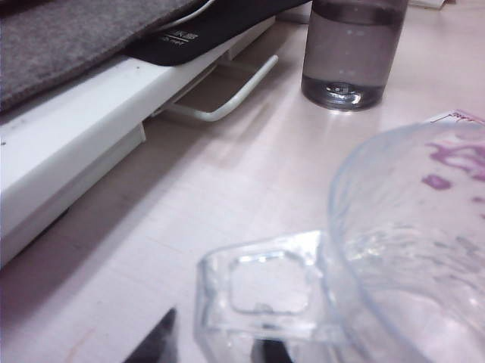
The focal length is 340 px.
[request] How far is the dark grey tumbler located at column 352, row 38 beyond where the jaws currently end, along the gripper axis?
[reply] 208 millimeters ahead.
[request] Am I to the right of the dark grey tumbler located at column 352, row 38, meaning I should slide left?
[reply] No
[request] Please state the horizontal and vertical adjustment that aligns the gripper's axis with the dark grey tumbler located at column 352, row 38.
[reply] Move 83 millimeters to the right and 49 millimeters up.
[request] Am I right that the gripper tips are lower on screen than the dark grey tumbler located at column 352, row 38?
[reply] Yes.
